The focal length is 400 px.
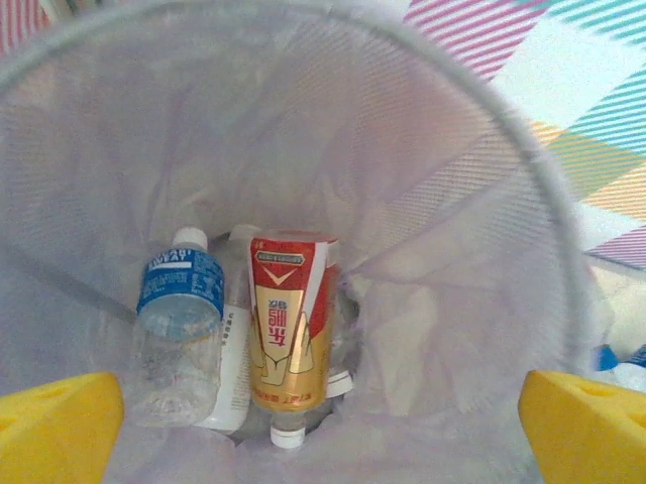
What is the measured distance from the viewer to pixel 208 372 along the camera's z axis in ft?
0.915

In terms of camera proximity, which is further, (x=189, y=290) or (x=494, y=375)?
(x=189, y=290)

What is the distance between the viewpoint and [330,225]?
0.383m

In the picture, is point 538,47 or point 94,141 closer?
point 94,141

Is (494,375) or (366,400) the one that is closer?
(494,375)

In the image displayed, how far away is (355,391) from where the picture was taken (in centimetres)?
36.2

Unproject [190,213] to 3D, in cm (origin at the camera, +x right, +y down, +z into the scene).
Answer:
(-10.9, -2.6, 33.9)

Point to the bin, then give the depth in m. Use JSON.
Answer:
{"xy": [551, 202], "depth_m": 0.178}

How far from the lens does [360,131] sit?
25.3cm

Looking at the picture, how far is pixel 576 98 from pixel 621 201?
168mm

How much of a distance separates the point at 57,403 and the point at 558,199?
19.5cm

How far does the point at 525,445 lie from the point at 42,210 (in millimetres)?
226

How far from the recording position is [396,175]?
263 mm

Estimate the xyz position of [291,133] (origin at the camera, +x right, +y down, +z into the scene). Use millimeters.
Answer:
(-18, -77, 277)

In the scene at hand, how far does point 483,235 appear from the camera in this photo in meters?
0.208

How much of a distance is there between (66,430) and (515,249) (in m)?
0.186

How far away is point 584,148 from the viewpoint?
0.367 metres

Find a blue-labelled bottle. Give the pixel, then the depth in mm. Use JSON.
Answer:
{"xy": [180, 322], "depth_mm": 278}

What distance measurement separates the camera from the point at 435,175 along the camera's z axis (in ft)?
0.756

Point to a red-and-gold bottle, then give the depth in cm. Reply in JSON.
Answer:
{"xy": [290, 338], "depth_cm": 30.2}
